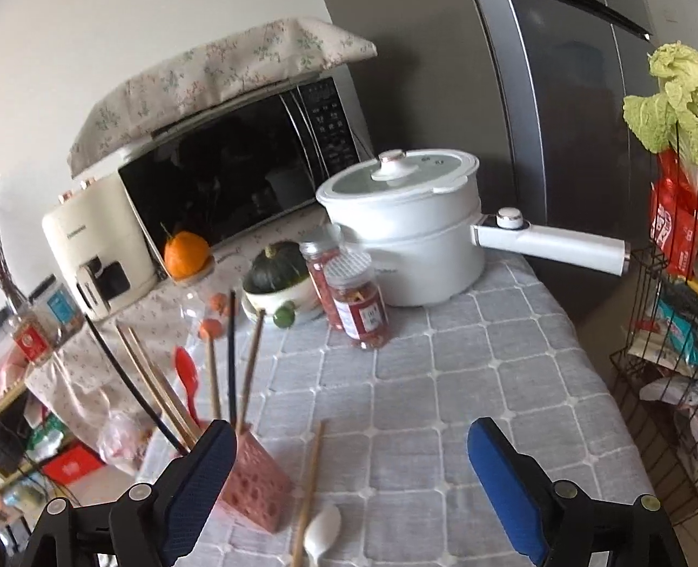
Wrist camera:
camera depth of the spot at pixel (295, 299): 47.2 cm
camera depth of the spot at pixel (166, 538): 5.2 cm
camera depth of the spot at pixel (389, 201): 37.0 cm
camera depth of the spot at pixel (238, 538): 24.4 cm
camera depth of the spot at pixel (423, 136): 70.9 cm
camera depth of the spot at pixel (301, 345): 47.0 cm
